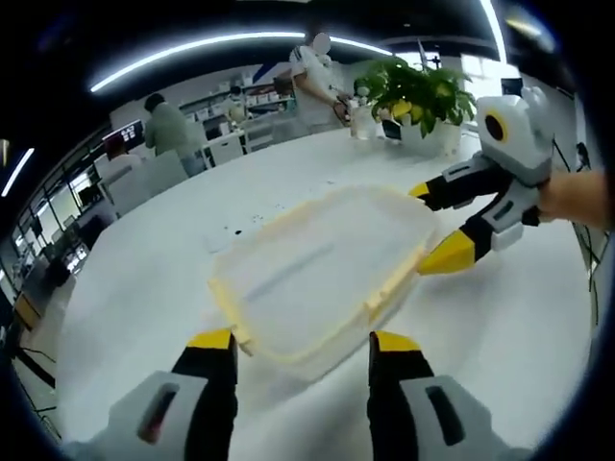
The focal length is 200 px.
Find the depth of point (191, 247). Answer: Close to 29.8 cm.
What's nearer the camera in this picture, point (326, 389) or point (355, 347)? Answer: Point (326, 389) is closer.
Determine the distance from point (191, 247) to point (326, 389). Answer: The distance is about 28.7 cm.
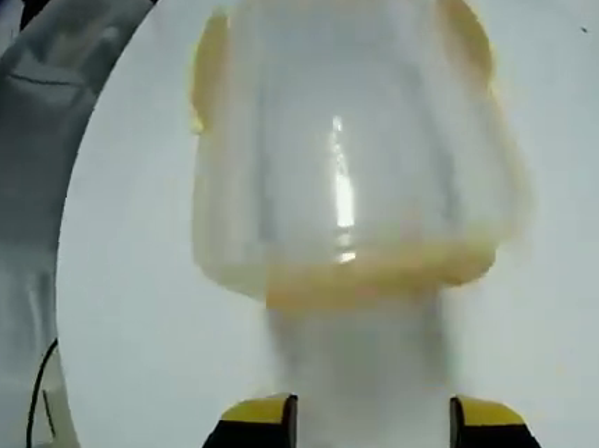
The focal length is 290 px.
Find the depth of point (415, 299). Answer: Close to 13.2 cm.
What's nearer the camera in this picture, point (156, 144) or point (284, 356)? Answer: Point (284, 356) is closer.
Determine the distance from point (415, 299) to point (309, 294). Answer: The distance is about 5.3 cm.
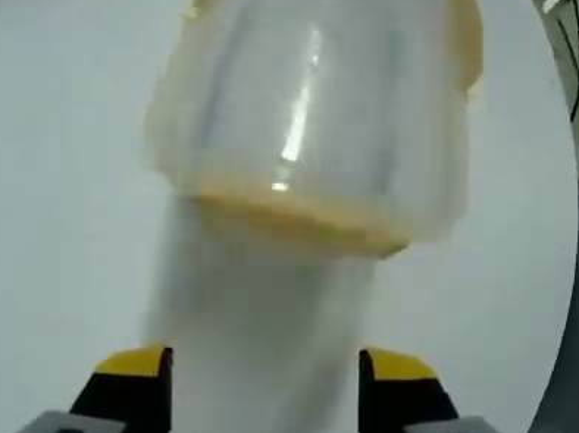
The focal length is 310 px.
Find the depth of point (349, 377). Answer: Close to 14.9 cm.
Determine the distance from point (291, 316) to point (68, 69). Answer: The distance is about 21.0 cm.
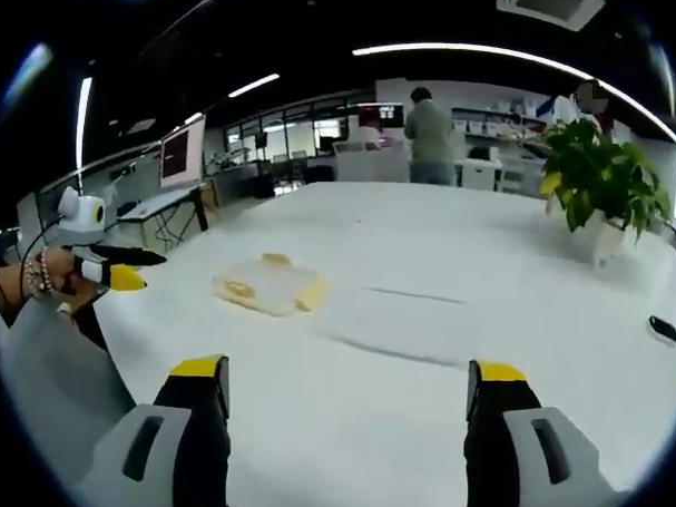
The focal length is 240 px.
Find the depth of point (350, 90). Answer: Close to 473.3 cm.
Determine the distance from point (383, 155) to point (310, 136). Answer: The distance is about 454.2 cm.
